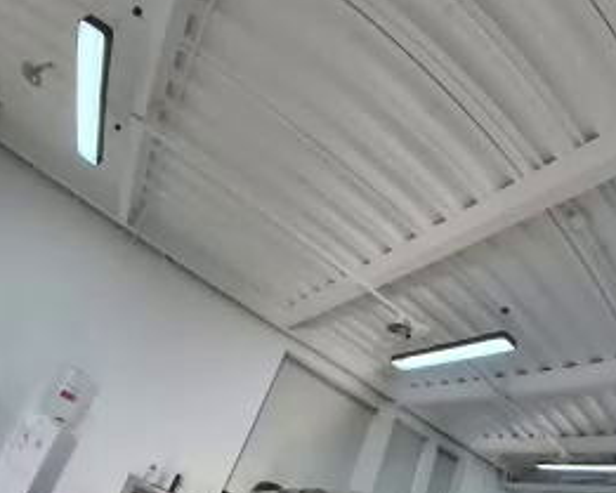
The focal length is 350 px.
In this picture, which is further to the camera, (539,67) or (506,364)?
(506,364)

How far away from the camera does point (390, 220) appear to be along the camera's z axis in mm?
2496

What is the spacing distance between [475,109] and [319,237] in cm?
154.1

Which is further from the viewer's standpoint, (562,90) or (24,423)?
(24,423)

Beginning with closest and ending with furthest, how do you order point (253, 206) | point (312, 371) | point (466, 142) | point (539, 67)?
point (539, 67) → point (466, 142) → point (253, 206) → point (312, 371)

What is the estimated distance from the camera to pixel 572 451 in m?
3.521

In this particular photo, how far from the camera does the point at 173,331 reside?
135.65 inches

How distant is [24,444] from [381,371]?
3.943 m

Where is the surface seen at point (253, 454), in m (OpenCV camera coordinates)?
(-0.590, 2.215, 3.382)

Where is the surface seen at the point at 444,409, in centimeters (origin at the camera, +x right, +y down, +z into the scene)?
(193.3, 220.7, 443.7)

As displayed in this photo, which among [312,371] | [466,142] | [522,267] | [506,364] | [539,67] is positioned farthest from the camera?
[312,371]

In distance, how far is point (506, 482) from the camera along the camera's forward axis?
459.5 centimetres

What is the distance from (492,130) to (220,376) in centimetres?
322.1

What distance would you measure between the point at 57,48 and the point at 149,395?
3.071 metres

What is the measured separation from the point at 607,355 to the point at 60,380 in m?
4.737

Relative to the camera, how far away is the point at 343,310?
11.604 feet

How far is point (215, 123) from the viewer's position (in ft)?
7.855

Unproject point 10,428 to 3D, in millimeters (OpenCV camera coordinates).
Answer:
(-2613, 1459, 2286)

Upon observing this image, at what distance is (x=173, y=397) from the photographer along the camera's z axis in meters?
3.155

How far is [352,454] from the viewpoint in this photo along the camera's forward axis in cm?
400.8

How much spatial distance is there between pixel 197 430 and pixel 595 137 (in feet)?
12.522

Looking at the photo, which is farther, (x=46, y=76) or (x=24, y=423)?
(x=46, y=76)

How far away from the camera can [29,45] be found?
2337 mm
